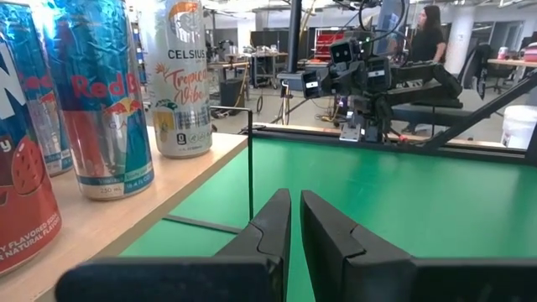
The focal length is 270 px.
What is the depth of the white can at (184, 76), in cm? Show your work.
Actual span ≈ 5.4 cm
Edges: (148, 80), (207, 75)
Apparent span = sqrt((207 - 148)^2 + (80 - 75)^2) = 59 px
Distance from the camera = focal length * actual span / apparent span = 270 * 5.4 / 59 = 24.7 cm
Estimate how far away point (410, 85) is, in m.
0.74
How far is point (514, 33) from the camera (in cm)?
374.8
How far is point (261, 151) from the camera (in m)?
0.70
